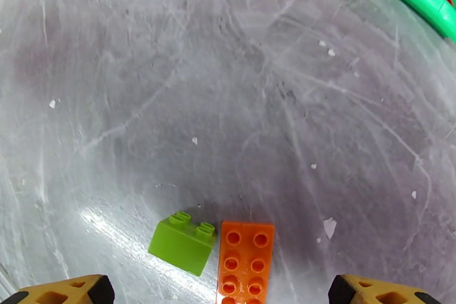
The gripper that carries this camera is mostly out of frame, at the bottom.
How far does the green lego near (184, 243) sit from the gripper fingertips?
Approximately 4.4 cm

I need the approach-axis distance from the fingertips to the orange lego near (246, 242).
Approximately 5.2 cm

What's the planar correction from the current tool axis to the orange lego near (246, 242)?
Right 1.4 cm / down 2.2 cm

